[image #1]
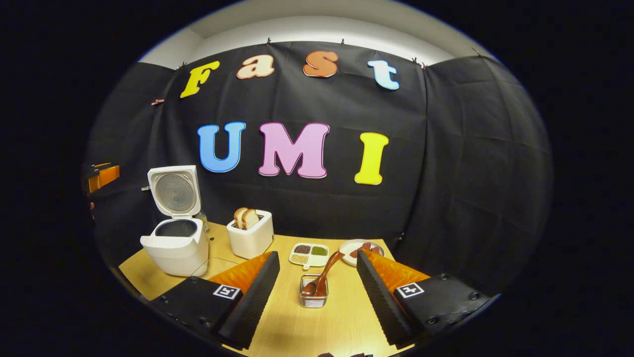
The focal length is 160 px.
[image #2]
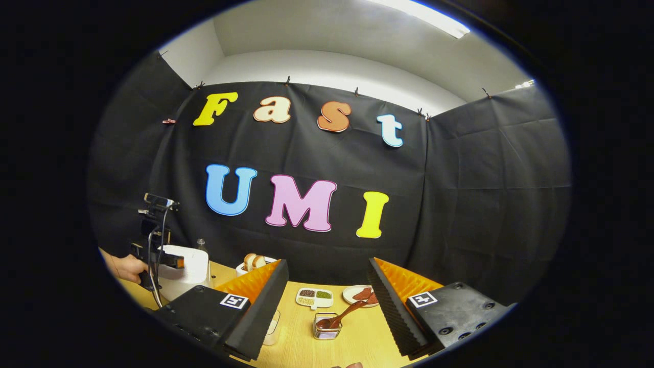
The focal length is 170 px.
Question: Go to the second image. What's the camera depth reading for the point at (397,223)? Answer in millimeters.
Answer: I'd estimate 929 millimetres.

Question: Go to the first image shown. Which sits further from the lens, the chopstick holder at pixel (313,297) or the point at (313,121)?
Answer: Farther: the point at (313,121)

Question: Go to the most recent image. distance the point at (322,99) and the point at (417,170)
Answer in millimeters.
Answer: About 836 millimetres apart.

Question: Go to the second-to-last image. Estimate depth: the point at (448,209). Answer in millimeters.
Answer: Around 623 millimetres.

